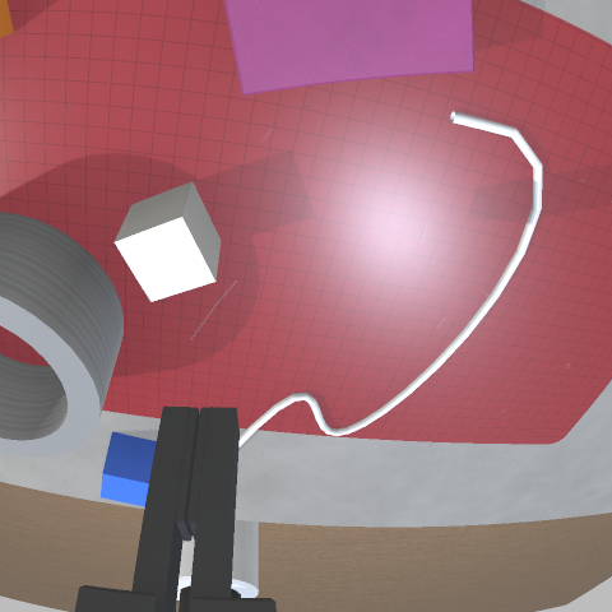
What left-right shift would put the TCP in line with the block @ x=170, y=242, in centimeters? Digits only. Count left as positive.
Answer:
+1.4
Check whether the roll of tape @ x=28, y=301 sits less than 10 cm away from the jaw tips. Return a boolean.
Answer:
True
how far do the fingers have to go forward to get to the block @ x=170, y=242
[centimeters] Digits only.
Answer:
5.1
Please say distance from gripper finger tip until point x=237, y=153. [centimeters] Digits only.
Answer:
9.3
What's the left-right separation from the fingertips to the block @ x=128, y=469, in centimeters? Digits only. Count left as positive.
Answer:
+6.0
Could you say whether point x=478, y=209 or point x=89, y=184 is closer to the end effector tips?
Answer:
point x=89, y=184
